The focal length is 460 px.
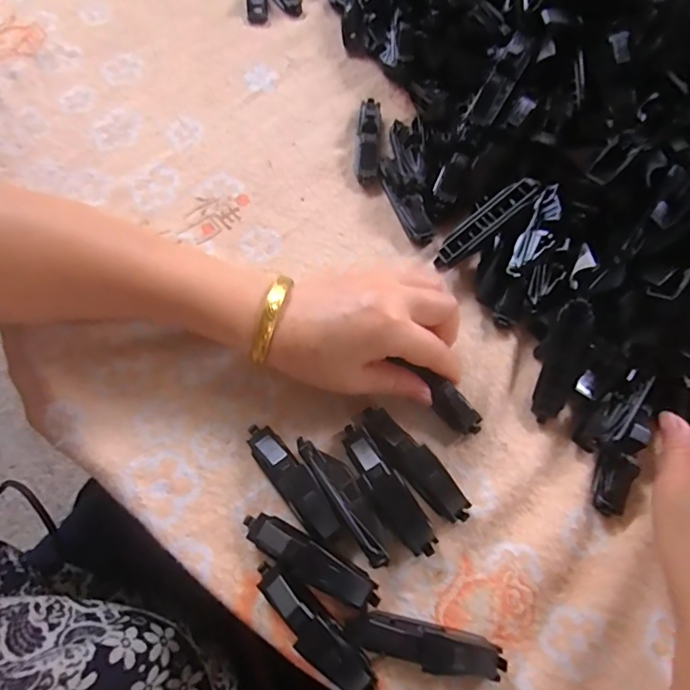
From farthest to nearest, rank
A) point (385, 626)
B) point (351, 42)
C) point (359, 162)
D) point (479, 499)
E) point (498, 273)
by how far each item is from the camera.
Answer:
point (351, 42)
point (359, 162)
point (498, 273)
point (479, 499)
point (385, 626)

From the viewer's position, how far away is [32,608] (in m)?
0.241

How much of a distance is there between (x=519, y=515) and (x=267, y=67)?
0.402 m

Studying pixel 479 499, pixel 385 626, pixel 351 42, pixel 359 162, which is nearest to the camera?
pixel 385 626

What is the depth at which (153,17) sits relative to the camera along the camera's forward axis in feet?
1.367

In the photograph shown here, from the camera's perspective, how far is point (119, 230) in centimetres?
26.7

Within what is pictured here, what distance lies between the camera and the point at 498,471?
0.285m

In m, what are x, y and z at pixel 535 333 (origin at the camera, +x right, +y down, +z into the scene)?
(0.130, -0.008, 0.316)

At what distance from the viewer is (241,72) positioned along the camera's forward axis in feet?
1.284

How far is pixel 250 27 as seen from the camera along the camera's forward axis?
419 mm

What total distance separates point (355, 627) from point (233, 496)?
3.85 inches

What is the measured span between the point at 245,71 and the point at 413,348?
296 mm

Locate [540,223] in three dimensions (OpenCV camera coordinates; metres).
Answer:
(0.131, -0.081, 0.310)

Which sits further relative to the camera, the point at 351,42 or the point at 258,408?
the point at 351,42

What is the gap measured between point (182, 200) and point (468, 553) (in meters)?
0.306

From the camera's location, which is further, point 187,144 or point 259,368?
point 187,144

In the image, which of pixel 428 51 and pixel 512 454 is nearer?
pixel 512 454

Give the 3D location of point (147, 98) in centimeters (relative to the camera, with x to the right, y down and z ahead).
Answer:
(-15.9, -19.8, 37.3)

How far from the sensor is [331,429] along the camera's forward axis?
291 millimetres

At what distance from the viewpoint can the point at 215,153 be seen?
1.189 feet

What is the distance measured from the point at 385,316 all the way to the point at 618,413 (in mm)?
157

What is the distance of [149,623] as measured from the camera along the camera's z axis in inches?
11.01

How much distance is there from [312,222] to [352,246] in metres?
0.035
